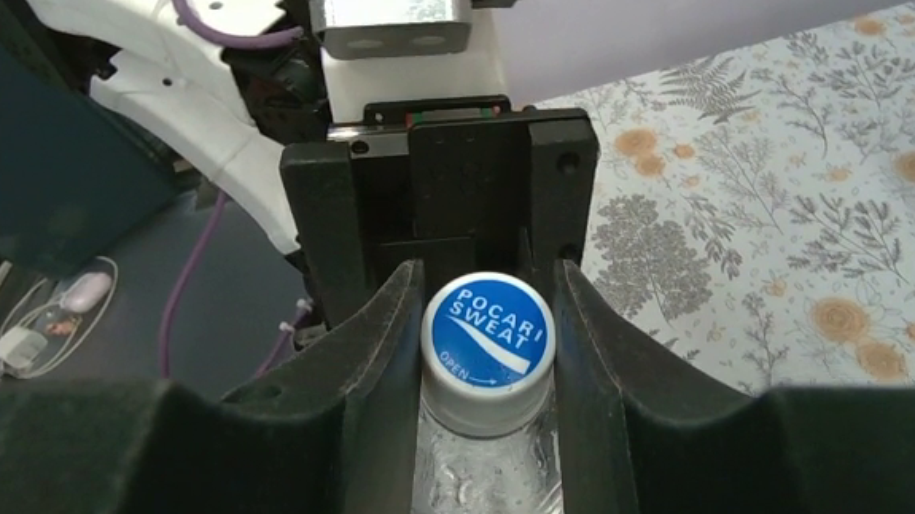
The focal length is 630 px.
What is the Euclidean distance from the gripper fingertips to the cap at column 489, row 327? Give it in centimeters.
2.1 cm
